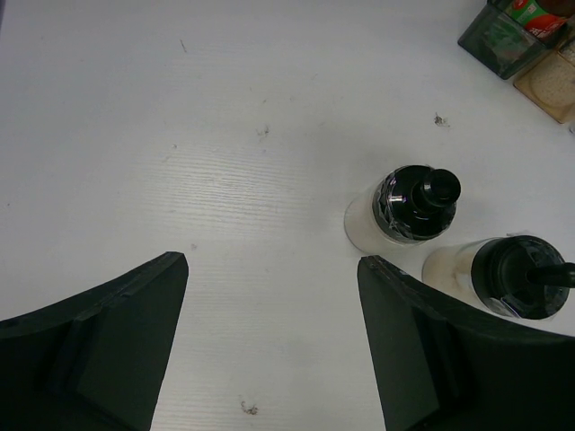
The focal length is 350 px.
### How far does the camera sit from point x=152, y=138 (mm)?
Its depth is about 362 millimetres.

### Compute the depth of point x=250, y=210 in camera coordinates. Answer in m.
I'd estimate 0.355 metres.

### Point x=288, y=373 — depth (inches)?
It's 13.0 inches away.

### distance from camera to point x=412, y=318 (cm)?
Roughly 9.2 centimetres from the viewpoint.

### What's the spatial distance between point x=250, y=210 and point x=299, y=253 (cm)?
It's about 6.6 centimetres.

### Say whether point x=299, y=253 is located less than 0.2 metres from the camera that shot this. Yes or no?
no

